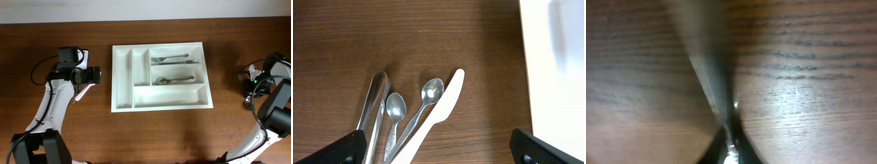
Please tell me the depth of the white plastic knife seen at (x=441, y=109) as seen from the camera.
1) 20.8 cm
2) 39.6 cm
1
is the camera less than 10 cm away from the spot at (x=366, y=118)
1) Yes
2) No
2
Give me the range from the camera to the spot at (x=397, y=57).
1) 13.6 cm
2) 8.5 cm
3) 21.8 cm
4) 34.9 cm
3
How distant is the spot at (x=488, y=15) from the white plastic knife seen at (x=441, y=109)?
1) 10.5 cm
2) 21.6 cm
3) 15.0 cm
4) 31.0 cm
3
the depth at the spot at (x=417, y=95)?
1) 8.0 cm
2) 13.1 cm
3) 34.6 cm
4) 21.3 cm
4
